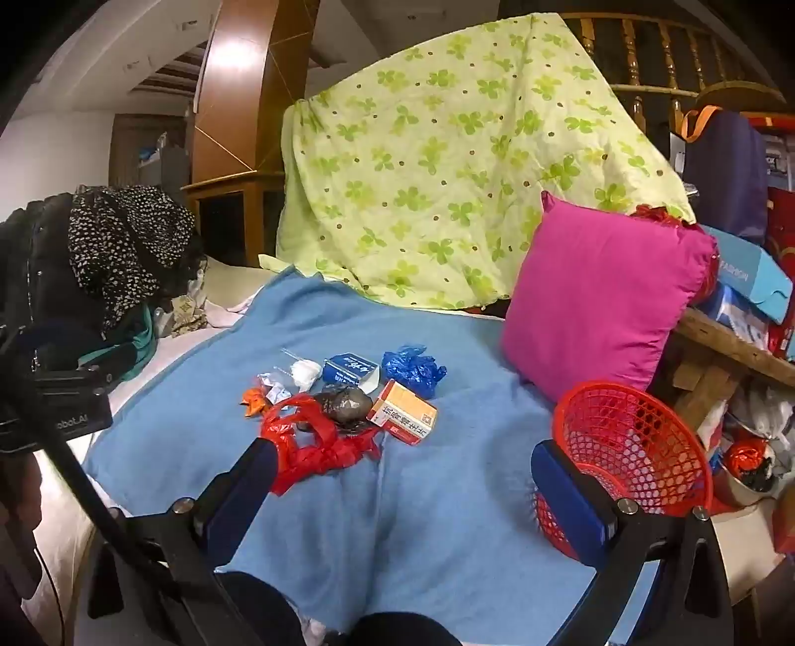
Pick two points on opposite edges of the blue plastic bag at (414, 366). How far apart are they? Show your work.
Real size ≈ 10.2 cm
Edges: (387, 351), (439, 381)
Size in the image = √((439 − 387)² + (381 − 351)²) = 60 px
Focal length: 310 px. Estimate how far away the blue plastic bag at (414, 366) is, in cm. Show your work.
Distance = focal length × real size / size in the image = 310 × 10.2 / 60 = 52.7 cm
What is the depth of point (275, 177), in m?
1.028
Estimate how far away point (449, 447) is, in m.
0.426
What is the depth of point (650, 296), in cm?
31.0
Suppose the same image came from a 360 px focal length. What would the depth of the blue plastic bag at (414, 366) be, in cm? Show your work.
Distance = focal length × real size / size in the image = 360 × 10.2 / 60 = 61.2 cm
